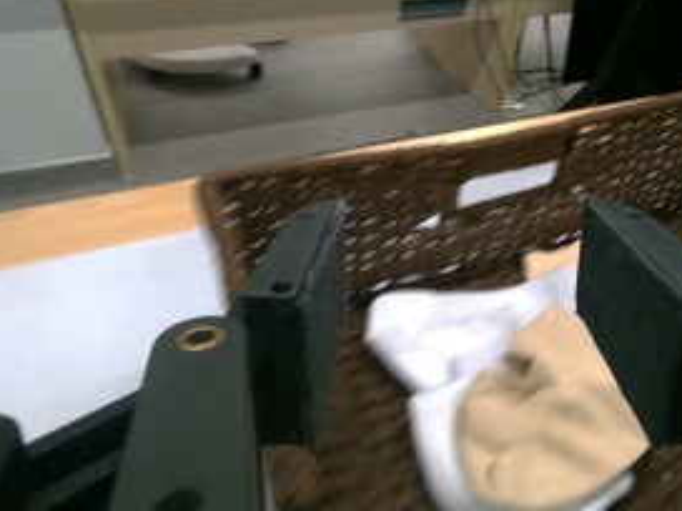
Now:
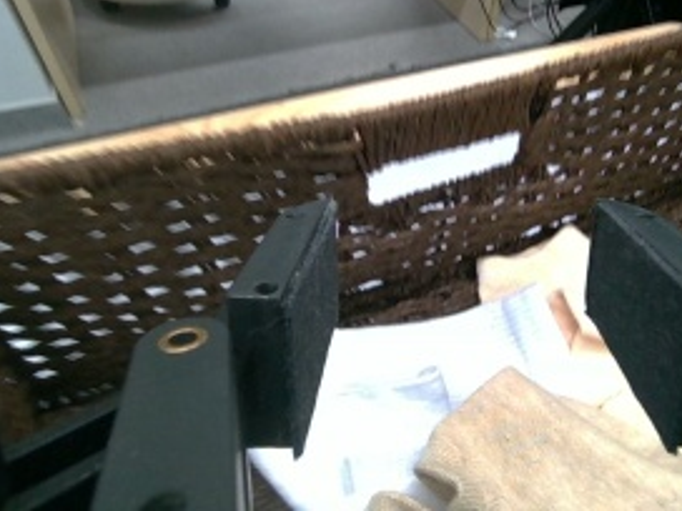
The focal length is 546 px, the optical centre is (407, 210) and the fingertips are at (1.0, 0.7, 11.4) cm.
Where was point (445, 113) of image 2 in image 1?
[511, 146]
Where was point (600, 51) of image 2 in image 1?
[609, 109]
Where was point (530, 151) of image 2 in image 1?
[562, 175]
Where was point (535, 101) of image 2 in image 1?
[567, 140]
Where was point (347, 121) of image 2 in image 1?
[454, 147]
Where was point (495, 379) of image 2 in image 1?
[550, 308]
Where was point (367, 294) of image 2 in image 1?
[448, 275]
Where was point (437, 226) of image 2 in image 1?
[499, 225]
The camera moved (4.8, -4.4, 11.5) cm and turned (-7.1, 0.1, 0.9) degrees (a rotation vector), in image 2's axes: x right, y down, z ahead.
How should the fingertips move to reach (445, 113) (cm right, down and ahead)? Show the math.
Match in image 1: (511, 146)
Lens distortion: small
With the camera's turn undone = (511, 146) rotated by (7.1, -0.1, -0.9) degrees = (511, 74)
Disparity in x = 511 - 445 = 66 px
Pixels from centre = 511 - 407 = 104 px
Depth = (focal length × move right - pixels from centre × move ahead) / disparity = (546 × 4.8 - 104 × 11.5) / 66 = (2620.8 - 1196) / 66 = 1424.8 / 66 = 21.6 cm
Right of the camera = (x - centre x) × depth / focal length = (445 - 407) × 21.6 / 546 = 1.5 cm
Down from the camera = (y - centre y) × depth / focal length = (113 - 210) × 21.6 / 546 = -3.8 cm
Offset = (right, down, depth) - fingertips = (1.5, -3.8, 21.6) - (1.0, 0.7, 11.4) = (0.5, -4.5, 10.2) cm
If I closed now, would that point be between the fingertips? no
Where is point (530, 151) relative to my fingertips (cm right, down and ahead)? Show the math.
Match in image 1: (562, 175)
Lens distortion: small
With the camera's turn undone = (562, 175) rotated by (7.1, -0.1, -0.9) degrees = (562, 104)
Disparity in y = 104 - 151 = -47 px
Pixels from centre = 104 - 210 = -106 px
Depth = (focal length × move down - pixels from centre × move ahead) / disparity = (546 × (-4.4) - (-106) × 11.5) / (-47) = (-2402.4 - (-1219)) / (-47) = -1183.4 / (-47) = 25.2 cm
Right of the camera = (x - centre x) × depth / focal length = (530 - 407) × 25.2 / 546 = 5.7 cm
Down from the camera = (y - centre y) × depth / focal length = (151 - 210) × 25.2 / 546 = -2.7 cm
Offset = (right, down, depth) - fingertips = (5.7, -2.7, 25.2) - (1.0, 0.7, 11.4) = (4.7, -3.4, 13.8) cm
If I closed now, would that point be between the fingertips? no
